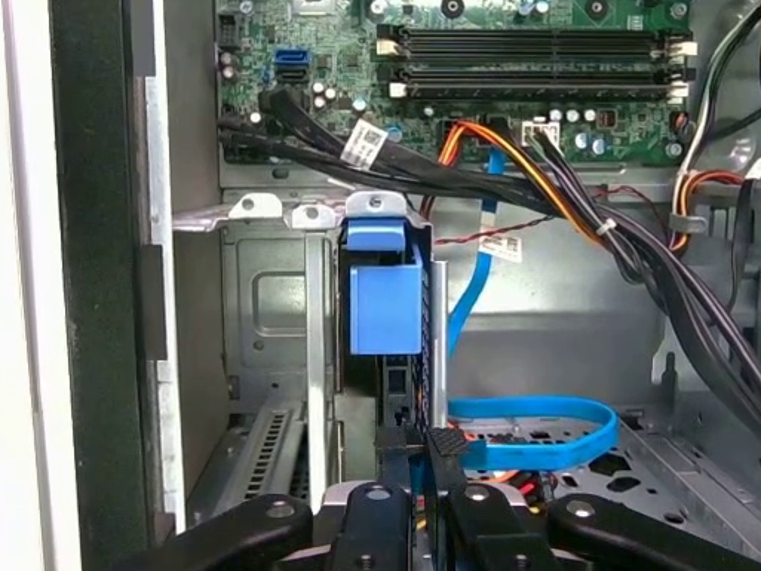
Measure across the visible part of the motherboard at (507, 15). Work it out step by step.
Real span: about 24.4 cm
Endpoints: (217, 15), (689, 15)
Apparent span = 689 - 217 = 472 px
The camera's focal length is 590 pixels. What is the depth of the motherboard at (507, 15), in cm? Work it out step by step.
Depth = focal length * real span / apparent span = 590 * 24.4 / 472 = 30.5 cm
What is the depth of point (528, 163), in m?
0.261
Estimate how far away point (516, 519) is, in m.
0.103
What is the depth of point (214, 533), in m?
0.099
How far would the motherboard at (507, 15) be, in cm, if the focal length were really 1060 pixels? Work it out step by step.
Depth = focal length * real span / apparent span = 1060 * 24.4 / 472 = 54.8 cm
